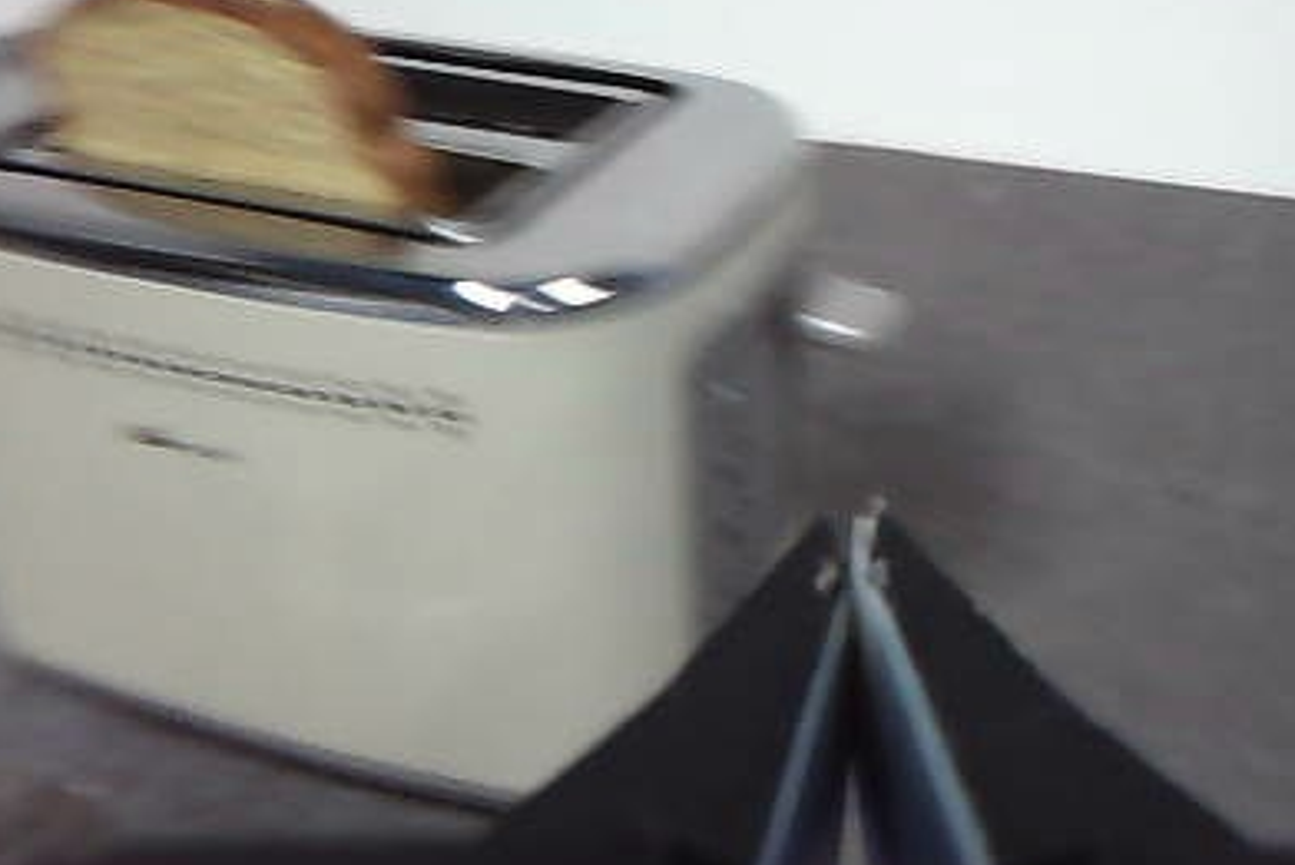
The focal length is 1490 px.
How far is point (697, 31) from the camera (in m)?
0.889
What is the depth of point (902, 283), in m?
0.731
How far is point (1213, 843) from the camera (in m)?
0.079
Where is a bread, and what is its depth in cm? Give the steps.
Location: (216, 101)
Edges: (29, 50), (404, 113)
Size in the image = √((404 - 29)² + (113 - 50)²) = 380 px
Physical size ≈ 10.4 cm
Depth = focal length · physical size / size in the image = 1490 · 10.4 / 380 = 40.8 cm
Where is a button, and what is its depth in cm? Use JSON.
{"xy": [849, 316], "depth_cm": 43.1}
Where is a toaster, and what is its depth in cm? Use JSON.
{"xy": [329, 435], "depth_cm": 37.5}
